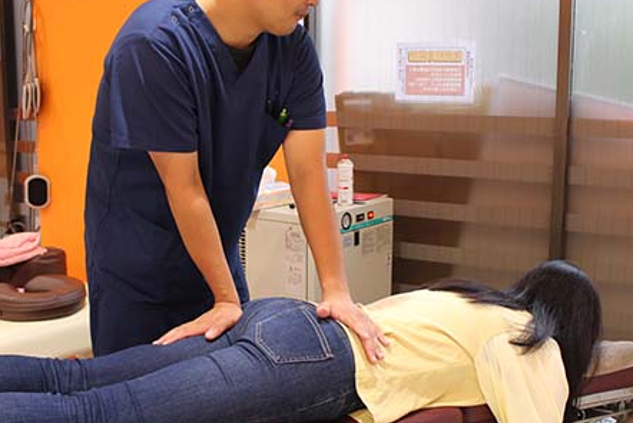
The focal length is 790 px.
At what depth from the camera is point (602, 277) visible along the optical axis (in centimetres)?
267

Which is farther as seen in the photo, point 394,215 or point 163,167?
point 394,215

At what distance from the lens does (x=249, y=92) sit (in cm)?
147

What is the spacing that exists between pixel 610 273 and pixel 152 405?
1894 mm

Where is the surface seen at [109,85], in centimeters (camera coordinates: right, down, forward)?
(-37, -22, 139)

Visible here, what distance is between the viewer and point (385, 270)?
2980 millimetres

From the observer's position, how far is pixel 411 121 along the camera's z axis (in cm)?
299

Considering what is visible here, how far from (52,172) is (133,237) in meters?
1.73

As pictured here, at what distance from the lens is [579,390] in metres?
1.52

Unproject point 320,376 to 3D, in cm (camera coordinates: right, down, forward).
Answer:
(1, 28, 134)

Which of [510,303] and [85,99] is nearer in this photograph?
[510,303]

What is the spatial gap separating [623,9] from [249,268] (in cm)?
152

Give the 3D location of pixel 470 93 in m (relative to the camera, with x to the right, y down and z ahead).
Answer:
(0.56, -0.42, 2.85)

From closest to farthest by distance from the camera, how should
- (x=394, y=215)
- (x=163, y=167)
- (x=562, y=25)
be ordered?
(x=163, y=167) → (x=562, y=25) → (x=394, y=215)

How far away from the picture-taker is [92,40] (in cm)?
286

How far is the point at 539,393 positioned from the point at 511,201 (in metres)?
1.49

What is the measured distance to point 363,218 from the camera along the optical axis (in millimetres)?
2807

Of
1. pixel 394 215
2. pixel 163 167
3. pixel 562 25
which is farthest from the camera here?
pixel 394 215

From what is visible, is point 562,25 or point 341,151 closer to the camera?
point 562,25

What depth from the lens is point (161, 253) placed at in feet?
4.86

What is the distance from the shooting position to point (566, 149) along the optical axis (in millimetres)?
2648

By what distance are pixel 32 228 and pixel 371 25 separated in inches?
80.3

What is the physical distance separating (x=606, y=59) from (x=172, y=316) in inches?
68.7
